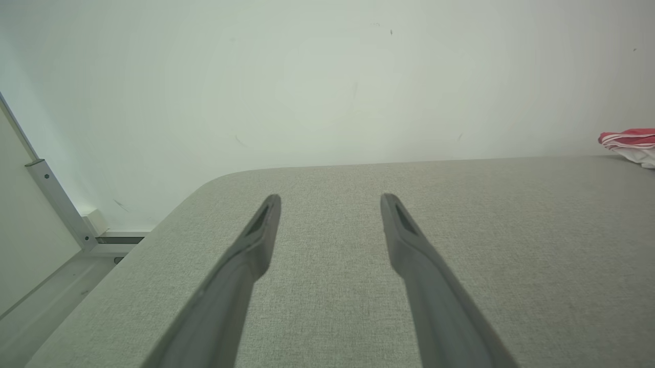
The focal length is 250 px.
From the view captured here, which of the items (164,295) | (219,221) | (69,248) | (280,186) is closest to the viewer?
(164,295)

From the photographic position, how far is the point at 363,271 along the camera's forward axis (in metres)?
0.26

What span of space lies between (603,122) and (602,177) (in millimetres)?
376

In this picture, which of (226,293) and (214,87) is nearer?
(226,293)

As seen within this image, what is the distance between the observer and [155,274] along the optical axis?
0.29 metres

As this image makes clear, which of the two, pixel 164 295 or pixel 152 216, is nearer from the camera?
pixel 164 295

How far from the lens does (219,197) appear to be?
448 millimetres

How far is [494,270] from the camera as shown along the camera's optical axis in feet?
0.80

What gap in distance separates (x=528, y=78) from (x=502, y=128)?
0.408 feet

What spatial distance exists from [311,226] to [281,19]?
506 millimetres

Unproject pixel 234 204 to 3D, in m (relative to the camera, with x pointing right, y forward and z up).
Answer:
(-0.160, 0.410, -0.016)

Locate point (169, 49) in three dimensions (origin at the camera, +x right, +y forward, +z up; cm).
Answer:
(-40.3, 59.3, 36.4)

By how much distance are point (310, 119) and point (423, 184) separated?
1.224 feet

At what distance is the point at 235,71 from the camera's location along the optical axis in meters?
0.61

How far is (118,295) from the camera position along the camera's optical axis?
26.6 centimetres

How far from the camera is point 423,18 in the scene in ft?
1.76

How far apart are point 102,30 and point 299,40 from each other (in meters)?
0.51

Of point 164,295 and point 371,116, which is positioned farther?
point 371,116

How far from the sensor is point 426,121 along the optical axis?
639 millimetres

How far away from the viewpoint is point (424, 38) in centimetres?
55.4

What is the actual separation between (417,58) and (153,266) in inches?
25.65

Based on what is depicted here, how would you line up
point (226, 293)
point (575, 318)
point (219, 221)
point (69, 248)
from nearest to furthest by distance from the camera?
point (226, 293) < point (575, 318) < point (219, 221) < point (69, 248)

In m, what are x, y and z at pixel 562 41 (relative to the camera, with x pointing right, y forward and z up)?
(0.531, 0.535, 0.353)
